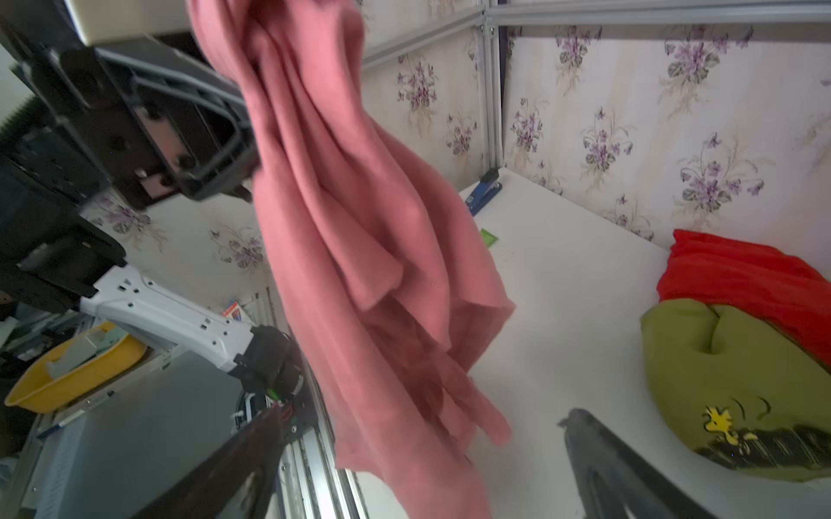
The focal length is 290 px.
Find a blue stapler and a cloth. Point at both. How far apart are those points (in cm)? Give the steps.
Blue stapler: pixel (489, 186), depth ≈ 81.5 cm
Cloth: pixel (368, 251), depth ≈ 12.0 cm
Offset in the image plane ≈ 27.9 cm
Depth offset = 81.5 − 12.0 = 69.5 cm
Straight-line distance = √(offset in the image plane² + depth offset²) = √(27.9² + 69.5²) = 74.9 cm
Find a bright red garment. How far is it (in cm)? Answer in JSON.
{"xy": [719, 271], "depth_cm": 44.7}
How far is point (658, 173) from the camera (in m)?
0.588
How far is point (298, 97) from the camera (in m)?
0.101
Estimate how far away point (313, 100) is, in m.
0.103
